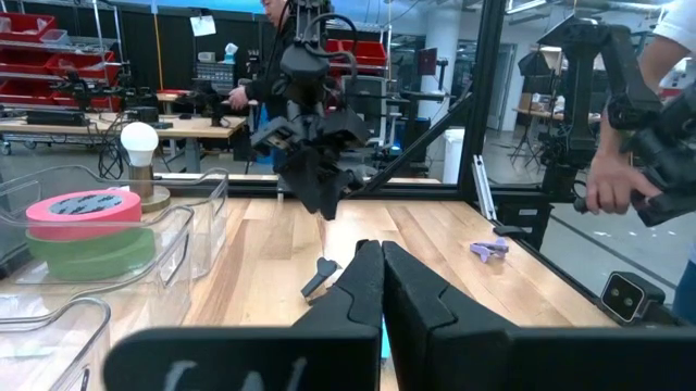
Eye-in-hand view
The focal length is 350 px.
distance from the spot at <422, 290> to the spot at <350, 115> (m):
0.41
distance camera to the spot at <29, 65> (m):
3.51
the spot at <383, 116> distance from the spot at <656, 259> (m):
2.43
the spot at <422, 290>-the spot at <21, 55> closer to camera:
spot at <422, 290>
